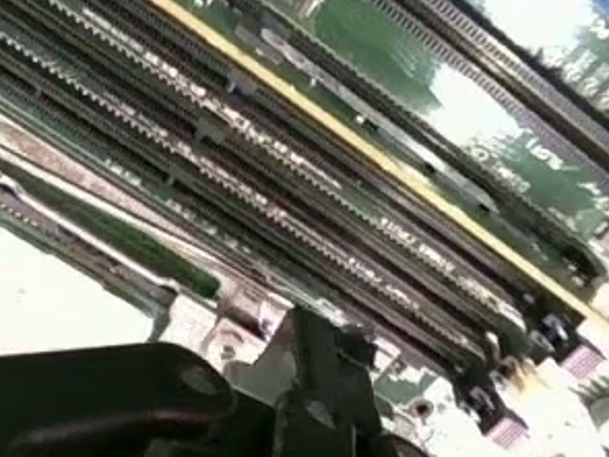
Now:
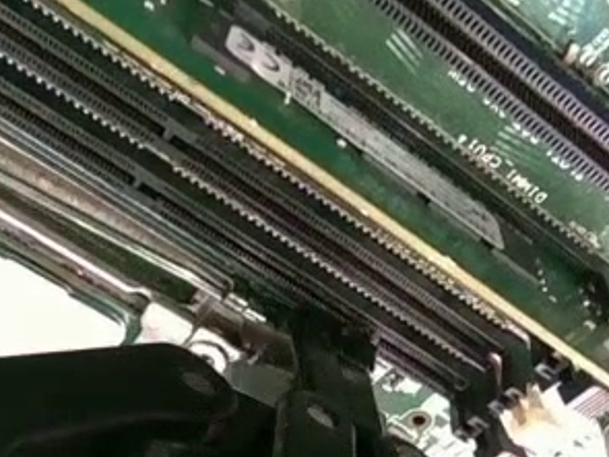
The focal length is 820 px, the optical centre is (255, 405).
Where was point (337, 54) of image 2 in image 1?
[346, 63]
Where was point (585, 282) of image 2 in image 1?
[567, 258]
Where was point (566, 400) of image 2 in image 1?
[560, 360]
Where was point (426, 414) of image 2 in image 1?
[428, 402]
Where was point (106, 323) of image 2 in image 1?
[137, 316]
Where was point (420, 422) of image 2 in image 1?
[423, 410]
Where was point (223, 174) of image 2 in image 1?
[248, 170]
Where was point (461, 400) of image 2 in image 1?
[462, 379]
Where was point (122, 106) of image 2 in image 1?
[160, 109]
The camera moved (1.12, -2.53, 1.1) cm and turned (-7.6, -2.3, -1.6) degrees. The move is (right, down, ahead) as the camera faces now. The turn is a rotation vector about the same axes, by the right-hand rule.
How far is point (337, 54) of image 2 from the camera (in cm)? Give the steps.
Match in image 1: (346, 63)
Lens distortion: small
Corrected for the turn = (346, 63) rotated by (7.6, 2.3, 1.6) degrees = (399, -72)
Shift in y = -72 − 54 = -126 px
Pixels from centre = -72 − 405 = -477 px
Depth = (focal length × move down − pixels from centre × move ahead) / shift = (820 × (-2.53) − (-477) × 1.1) / (-126) = (-2074.6 − (-524.7)) / (-126) = -1549.9 / (-126) = 12.3 cm
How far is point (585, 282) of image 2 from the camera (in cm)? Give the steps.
Match in image 1: (567, 258)
Lens distortion: small
Corrected for the turn = (567, 258) rotated by (7.6, 2.3, 1.6) degrees = (622, 149)
Shift in y = 149 − 282 = -133 px
Pixels from centre = 149 − 405 = -256 px
Depth = (focal length × move down − pixels from centre × move ahead) / shift = (820 × (-2.53) − (-256) × 1.1) / (-133) = (-2074.6 − (-281.6)) / (-133) = -1793 / (-133) = 13.5 cm
